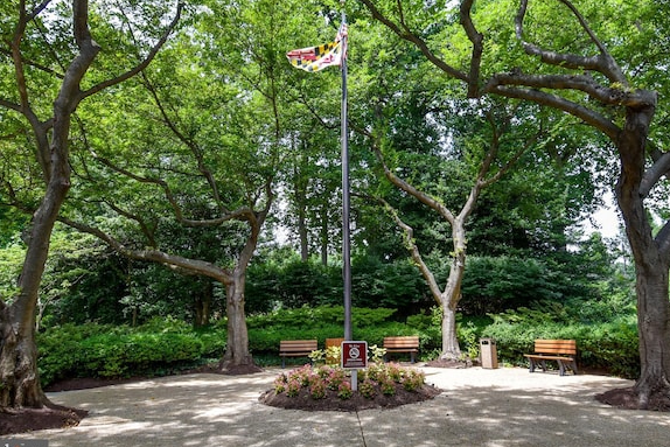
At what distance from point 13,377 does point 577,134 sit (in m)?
15.1

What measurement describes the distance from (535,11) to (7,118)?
12.8 m

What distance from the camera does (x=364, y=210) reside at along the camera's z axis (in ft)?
61.8

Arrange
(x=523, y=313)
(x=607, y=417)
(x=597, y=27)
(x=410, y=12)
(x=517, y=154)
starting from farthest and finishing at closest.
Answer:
(x=523, y=313), (x=517, y=154), (x=597, y=27), (x=410, y=12), (x=607, y=417)

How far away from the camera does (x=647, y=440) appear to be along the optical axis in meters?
5.27

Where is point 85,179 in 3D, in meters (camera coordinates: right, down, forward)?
(-6.72, -1.20, 12.21)

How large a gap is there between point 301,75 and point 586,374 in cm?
1103

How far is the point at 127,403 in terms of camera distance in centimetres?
850

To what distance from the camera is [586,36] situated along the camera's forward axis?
445 inches

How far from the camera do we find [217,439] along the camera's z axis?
5728 millimetres

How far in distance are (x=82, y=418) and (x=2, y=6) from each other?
7275mm

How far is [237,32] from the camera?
12088 millimetres

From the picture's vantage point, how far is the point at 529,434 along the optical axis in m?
5.62

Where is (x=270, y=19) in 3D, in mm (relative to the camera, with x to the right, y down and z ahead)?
(-1707, -5391, 11807)

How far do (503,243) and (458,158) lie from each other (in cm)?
467

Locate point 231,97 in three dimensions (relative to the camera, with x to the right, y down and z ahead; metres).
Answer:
(-3.13, -3.82, 13.61)

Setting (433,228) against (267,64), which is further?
(433,228)

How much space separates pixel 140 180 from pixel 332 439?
32.0ft

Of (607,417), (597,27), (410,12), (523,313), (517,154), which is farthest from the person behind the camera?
(523,313)

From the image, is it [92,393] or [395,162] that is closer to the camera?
[92,393]

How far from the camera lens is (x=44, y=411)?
22.7 feet

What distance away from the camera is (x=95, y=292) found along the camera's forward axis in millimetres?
19057
